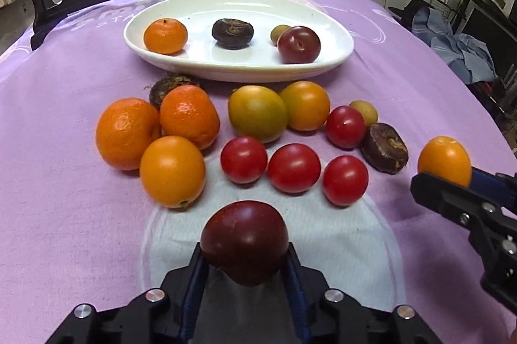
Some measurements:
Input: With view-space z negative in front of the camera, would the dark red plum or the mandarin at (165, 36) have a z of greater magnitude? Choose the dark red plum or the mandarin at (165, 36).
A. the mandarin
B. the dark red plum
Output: A
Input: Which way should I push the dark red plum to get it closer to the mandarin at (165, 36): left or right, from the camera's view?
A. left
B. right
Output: A
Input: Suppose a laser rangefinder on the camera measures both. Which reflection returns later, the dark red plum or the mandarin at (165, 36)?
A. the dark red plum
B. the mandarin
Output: B
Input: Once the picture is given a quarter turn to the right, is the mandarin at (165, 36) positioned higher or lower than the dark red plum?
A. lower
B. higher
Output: B
